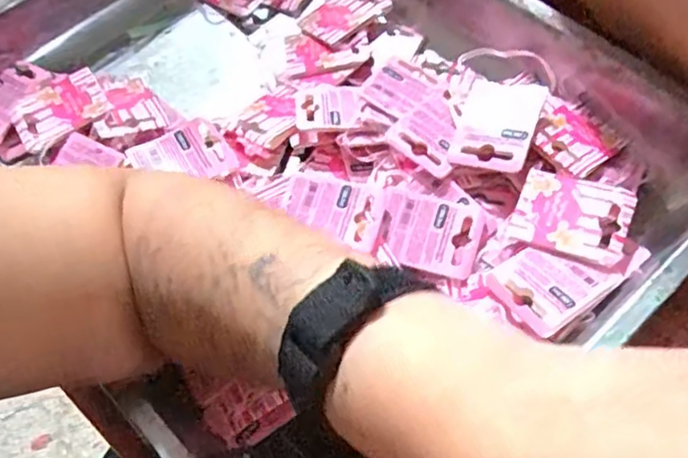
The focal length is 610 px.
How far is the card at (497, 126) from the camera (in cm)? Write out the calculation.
Edges: (508, 84), (485, 170)
Actual span: about 5.4 cm
Span in the image = sqrt((508 - 485)^2 + (170 - 84)^2) = 89 px
Depth = focal length * actual span / span in the image = 610 * 5.4 / 89 = 37.0 cm
